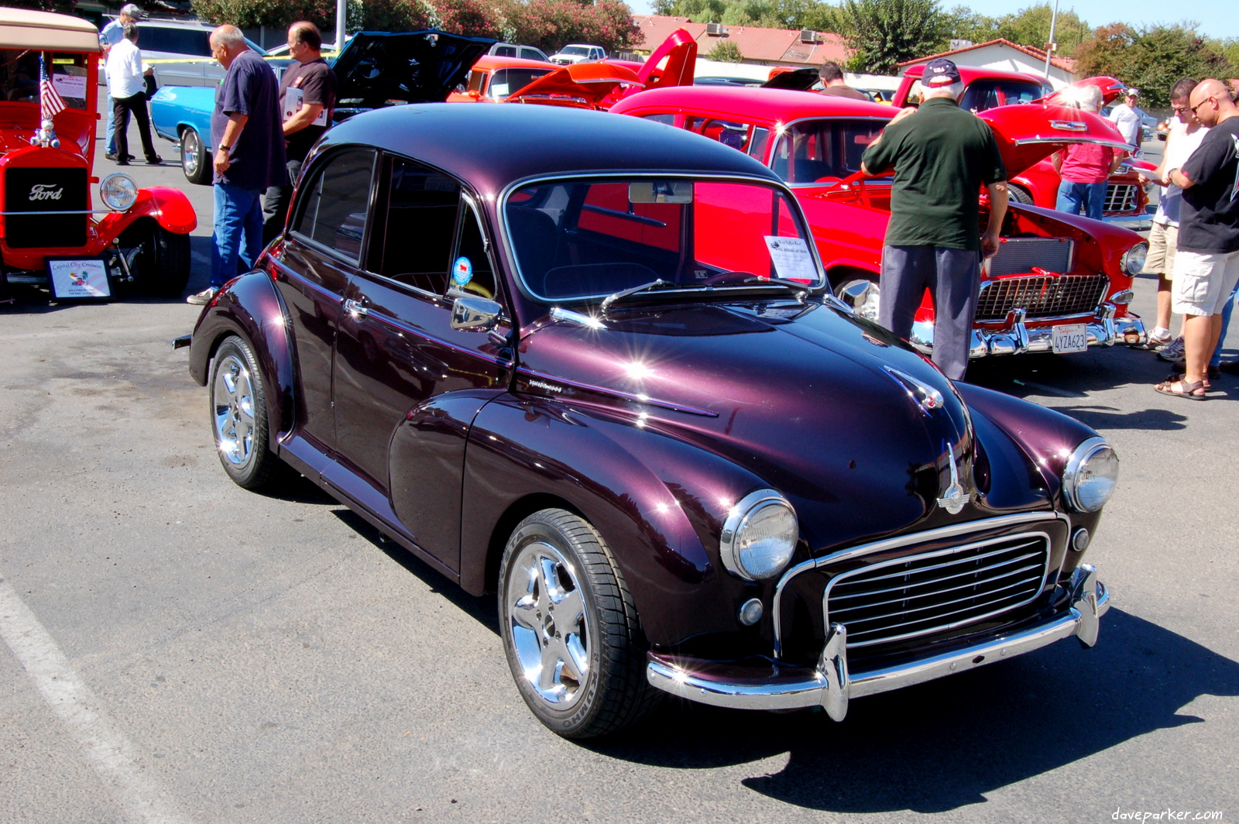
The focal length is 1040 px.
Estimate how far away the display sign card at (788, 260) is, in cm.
426.6
